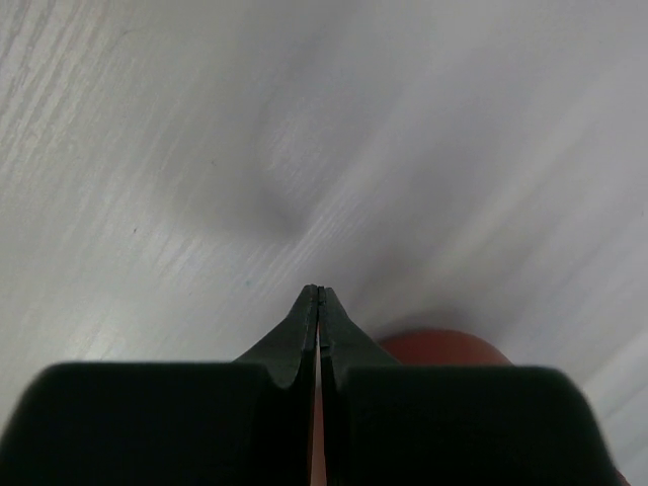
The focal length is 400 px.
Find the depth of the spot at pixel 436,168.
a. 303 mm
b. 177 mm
b. 177 mm
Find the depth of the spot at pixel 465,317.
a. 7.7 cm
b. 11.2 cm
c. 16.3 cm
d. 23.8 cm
d. 23.8 cm
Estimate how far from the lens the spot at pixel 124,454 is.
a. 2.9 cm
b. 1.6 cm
a. 2.9 cm
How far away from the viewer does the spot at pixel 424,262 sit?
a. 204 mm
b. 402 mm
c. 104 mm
a. 204 mm
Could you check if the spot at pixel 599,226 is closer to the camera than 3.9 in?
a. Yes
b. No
b. No
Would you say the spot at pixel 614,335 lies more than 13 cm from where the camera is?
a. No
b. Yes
b. Yes
